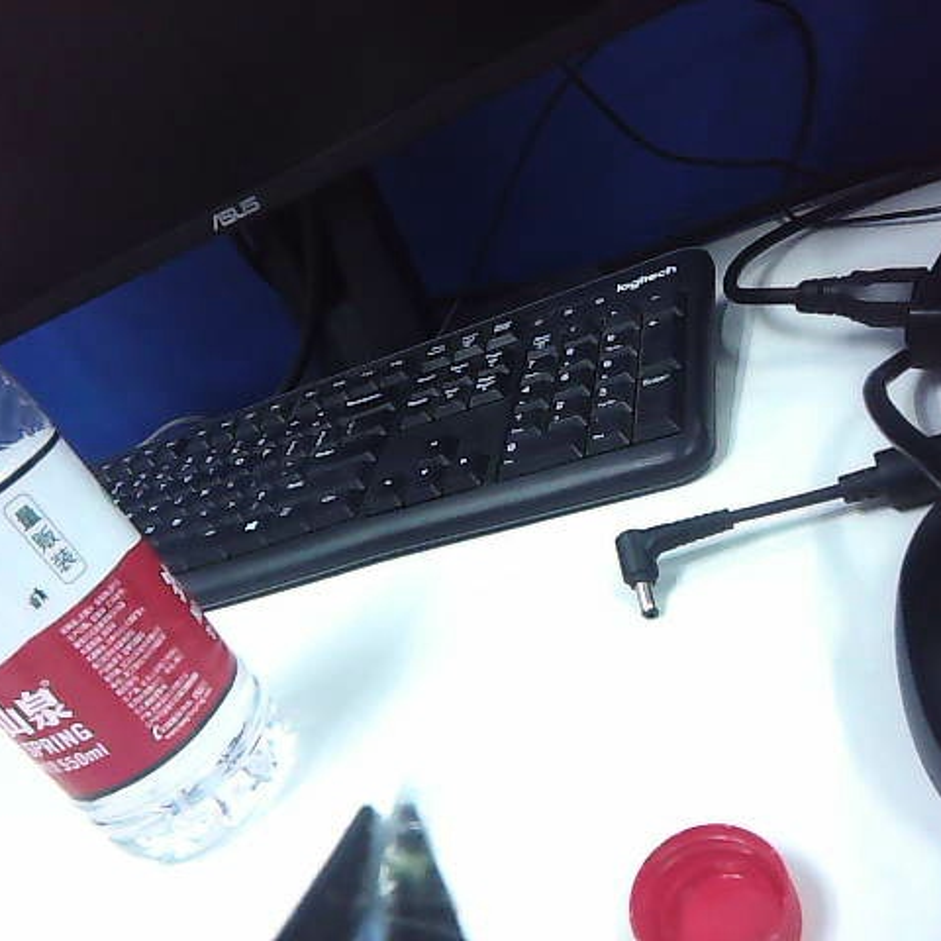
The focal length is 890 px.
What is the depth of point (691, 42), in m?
0.491
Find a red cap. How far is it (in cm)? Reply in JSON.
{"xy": [716, 883], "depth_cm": 18.6}
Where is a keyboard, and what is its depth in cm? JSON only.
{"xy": [567, 402], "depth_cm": 36.5}
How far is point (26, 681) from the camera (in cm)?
24.1
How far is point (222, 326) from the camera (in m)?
0.646
